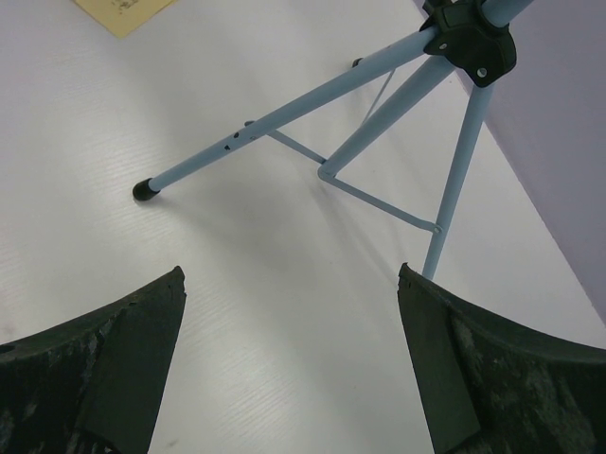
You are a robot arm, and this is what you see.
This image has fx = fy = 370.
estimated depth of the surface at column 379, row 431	0.411 m.
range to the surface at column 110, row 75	0.405 m.
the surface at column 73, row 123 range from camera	0.378 m.
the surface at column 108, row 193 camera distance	0.373 m.
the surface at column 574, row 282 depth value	0.594 m.
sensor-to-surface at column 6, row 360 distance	0.065 m.
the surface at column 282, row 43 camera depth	0.502 m.
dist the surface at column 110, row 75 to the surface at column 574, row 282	0.723 m.
